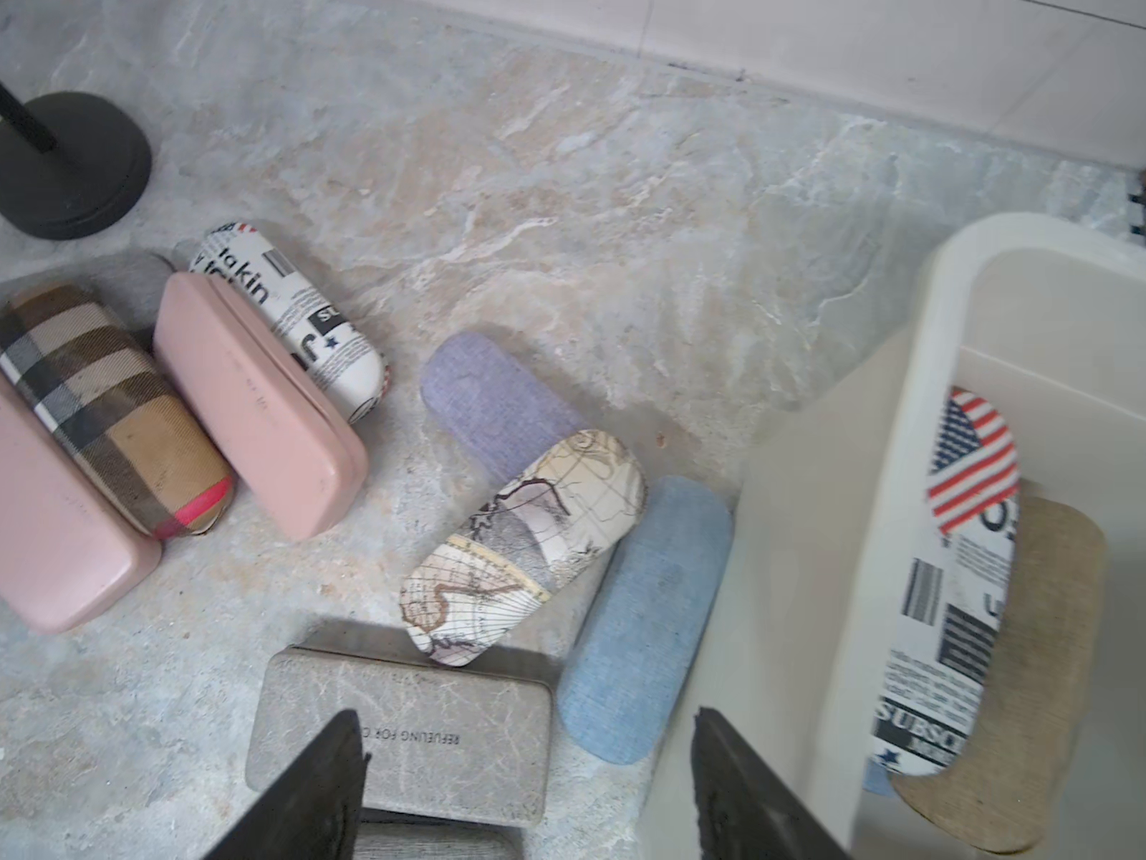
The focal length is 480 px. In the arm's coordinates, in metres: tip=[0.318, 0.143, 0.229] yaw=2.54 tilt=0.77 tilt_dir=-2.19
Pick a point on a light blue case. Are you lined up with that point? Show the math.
Light blue case: at (644, 625)
Spot straight below the gripper: (518, 653)
Offset right in the picture ≈ 0.071 m
Offset up in the picture ≈ 0.016 m
Picture right, in the arm's axes = (cos(yaw), sin(yaw)) = (cos(2.54), sin(2.54)) = (-0.824, 0.566)
Picture up, in the arm's axes = (-sin(yaw), cos(yaw)) = (-0.566, -0.824)
Move = offset right * picture right + offset up * picture up = 0.071 * (-0.824, 0.566) + 0.016 * (-0.566, -0.824) = (-0.068, 0.027) m
Goal = tip + move = (0.318, 0.143) + (-0.068, 0.027) = (0.250, 0.170) m
Distance to move = sqrt((-0.068)^2 + 0.027^2) = 0.073 m
Lined up (within 0.02 m)? 0.073 >= 0.02, so no
